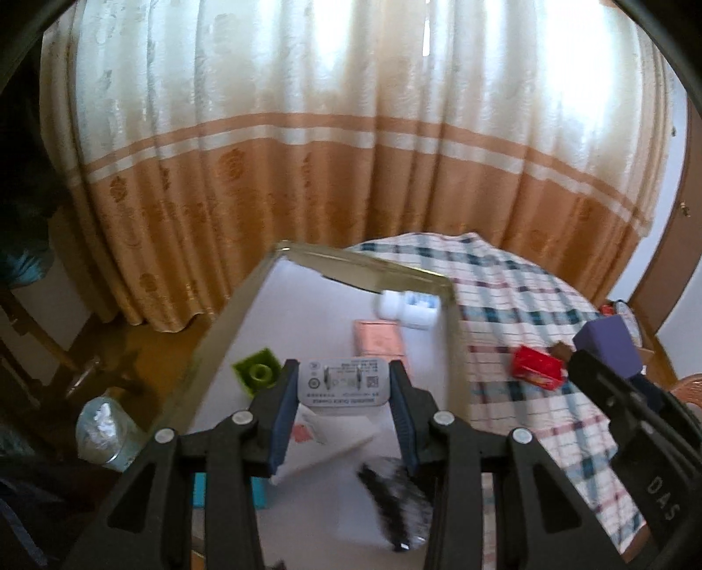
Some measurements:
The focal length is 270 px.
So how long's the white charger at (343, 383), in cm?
3.7 cm.
